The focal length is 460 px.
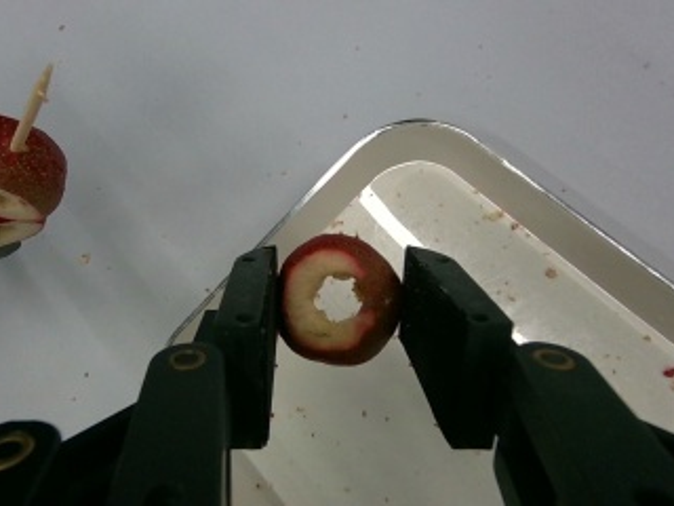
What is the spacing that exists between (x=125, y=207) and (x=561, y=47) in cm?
19.2

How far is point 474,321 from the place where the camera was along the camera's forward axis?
0.073 meters

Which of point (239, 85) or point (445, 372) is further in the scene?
point (239, 85)

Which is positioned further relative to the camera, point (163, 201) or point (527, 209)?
point (163, 201)

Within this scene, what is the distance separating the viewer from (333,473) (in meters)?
0.160

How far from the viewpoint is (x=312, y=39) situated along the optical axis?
0.203m

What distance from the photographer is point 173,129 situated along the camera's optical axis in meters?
0.207

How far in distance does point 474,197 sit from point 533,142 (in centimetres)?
3.0

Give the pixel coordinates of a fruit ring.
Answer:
[335, 302]

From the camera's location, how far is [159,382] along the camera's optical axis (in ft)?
0.200

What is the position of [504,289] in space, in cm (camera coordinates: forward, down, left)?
(16.4, 1.3, -5.8)

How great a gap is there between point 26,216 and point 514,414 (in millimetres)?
136

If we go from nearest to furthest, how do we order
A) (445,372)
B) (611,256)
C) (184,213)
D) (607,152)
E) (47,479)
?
(47,479), (445,372), (611,256), (607,152), (184,213)

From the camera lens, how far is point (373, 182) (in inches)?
7.12

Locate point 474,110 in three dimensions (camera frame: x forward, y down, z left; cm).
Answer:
(18.2, -5.5, -5.3)

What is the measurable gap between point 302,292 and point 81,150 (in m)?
0.178

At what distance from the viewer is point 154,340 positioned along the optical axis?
186 mm

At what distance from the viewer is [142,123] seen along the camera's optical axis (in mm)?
211
